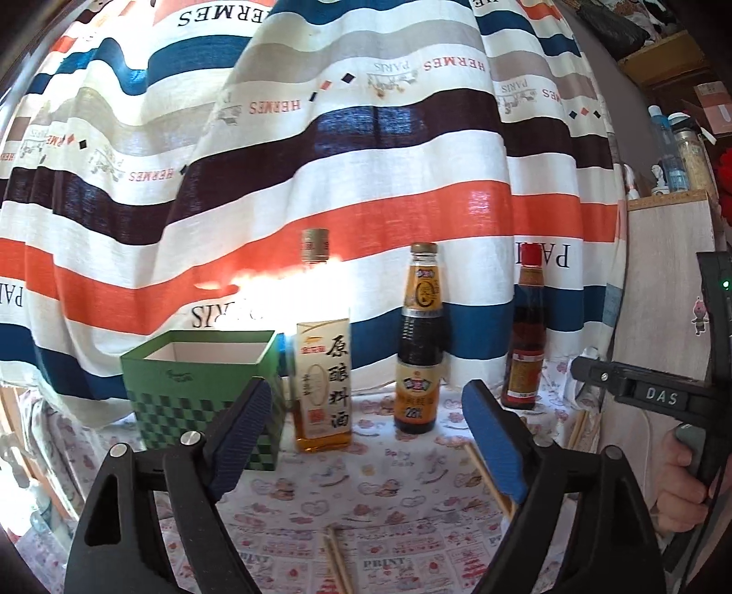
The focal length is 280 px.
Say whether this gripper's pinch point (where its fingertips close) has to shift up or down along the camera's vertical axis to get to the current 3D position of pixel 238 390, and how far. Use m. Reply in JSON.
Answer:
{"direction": "down", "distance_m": 0.046}

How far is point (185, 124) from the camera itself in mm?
279

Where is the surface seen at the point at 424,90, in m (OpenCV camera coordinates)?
(0.077, -0.275, 0.276)

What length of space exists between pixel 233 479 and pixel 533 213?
459mm

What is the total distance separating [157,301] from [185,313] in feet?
0.197

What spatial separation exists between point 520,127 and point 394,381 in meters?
0.445

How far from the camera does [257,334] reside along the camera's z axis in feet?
1.152

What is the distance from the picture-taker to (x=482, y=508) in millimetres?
325

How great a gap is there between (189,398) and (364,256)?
0.251 m

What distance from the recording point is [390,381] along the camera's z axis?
1.251ft

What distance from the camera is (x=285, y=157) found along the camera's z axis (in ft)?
1.042

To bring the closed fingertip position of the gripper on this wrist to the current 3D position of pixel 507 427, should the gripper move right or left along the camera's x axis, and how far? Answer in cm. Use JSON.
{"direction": "right", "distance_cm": 4.6}

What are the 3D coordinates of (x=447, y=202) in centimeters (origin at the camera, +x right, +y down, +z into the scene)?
(9.6, -11.9, 30.0)

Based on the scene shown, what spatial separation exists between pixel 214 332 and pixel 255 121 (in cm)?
28.3

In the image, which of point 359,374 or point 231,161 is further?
point 359,374

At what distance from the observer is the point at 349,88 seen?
0.277 meters

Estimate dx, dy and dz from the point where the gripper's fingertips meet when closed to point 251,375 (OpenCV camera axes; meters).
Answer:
(-0.103, 0.030, 0.107)

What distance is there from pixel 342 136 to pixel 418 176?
10.6cm

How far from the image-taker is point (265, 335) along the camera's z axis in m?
0.350

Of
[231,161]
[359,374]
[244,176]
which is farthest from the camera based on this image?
[359,374]

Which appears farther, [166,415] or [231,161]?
[231,161]

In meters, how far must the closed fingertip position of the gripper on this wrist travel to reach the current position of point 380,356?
0.240

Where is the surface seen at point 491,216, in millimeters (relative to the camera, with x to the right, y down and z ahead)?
(139, -97, 274)

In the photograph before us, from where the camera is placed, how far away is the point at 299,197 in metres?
0.308

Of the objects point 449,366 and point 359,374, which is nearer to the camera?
point 449,366

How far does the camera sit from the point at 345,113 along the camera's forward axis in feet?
0.933

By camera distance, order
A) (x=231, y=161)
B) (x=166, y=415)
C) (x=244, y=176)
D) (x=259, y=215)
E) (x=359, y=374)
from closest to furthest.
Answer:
(x=166, y=415)
(x=231, y=161)
(x=244, y=176)
(x=259, y=215)
(x=359, y=374)
